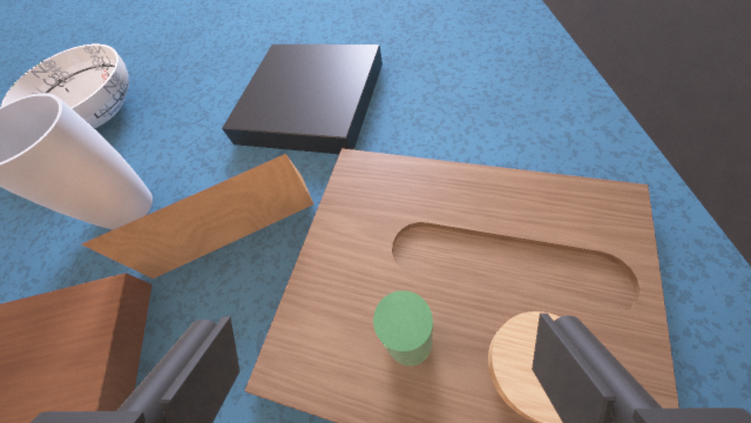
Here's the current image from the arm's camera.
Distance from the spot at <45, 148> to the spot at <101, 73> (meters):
0.224
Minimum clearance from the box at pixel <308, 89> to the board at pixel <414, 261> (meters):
0.005
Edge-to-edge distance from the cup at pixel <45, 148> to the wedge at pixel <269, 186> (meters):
0.027
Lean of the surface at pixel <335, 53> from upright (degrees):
90
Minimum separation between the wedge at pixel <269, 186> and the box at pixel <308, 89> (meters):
0.025
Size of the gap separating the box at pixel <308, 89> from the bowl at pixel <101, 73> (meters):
0.122
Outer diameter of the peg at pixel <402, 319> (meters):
0.025
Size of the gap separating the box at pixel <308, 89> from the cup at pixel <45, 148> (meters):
0.073
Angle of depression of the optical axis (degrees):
58
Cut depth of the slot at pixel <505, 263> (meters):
0.006
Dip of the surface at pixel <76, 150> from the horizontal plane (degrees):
88
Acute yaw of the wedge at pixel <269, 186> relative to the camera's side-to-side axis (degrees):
25
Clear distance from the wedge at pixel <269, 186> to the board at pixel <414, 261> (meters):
0.012
